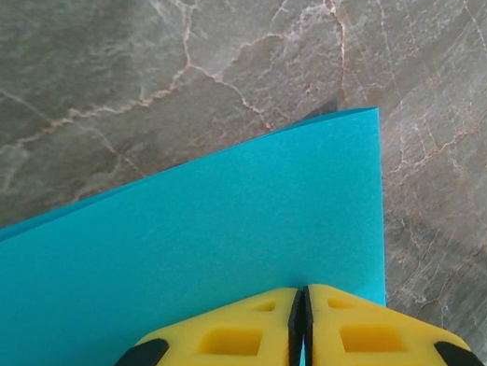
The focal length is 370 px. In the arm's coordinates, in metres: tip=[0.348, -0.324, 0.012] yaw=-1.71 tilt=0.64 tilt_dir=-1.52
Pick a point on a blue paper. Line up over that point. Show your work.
Blue paper: at (278, 210)
Where the gripper would land: (298, 301)
Offset right in the picture ~ -0.007 m
Offset up in the picture ~ 0.029 m
Picture right, in the arm's axes = (cos(yaw), sin(yaw)) = (cos(-1.71), sin(-1.71)) = (-0.139, -0.990)
Picture up, in the arm's axes = (-sin(yaw), cos(yaw)) = (0.990, -0.139)
Move = offset right * picture right + offset up * picture up = -0.007 * (-0.139, -0.990) + 0.029 * (0.990, -0.139) = (0.030, 0.003) m
Target = tip + move = (0.348, -0.324) + (0.030, 0.003) = (0.378, -0.321) m
Length of the move = sqrt(0.030**2 + 0.003**2) = 0.030 m
Lined up before moving (within 0.02 m)? 0.030 >= 0.02, so no
